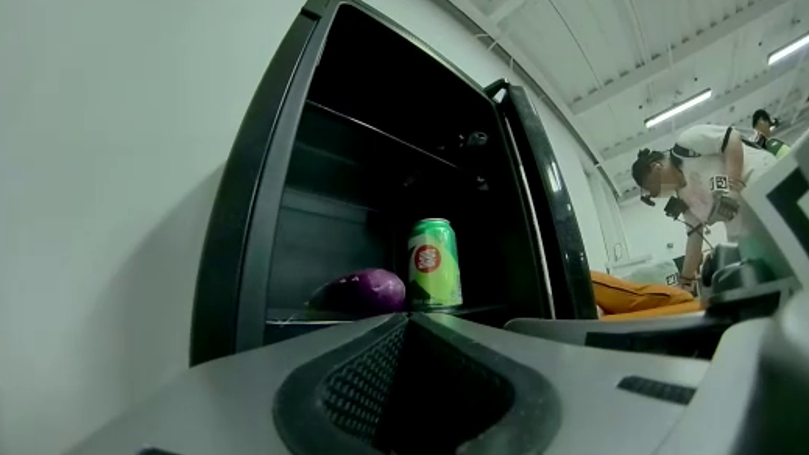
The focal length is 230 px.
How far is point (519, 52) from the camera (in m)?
1.880
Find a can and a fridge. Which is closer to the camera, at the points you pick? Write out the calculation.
Can: pixel (434, 265), depth ≈ 27.4 cm
Fridge: pixel (379, 156), depth ≈ 51.0 cm
Compare the depths: 27.4 < 51.0
Answer: can
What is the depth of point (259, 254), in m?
0.107
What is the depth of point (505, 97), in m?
0.414
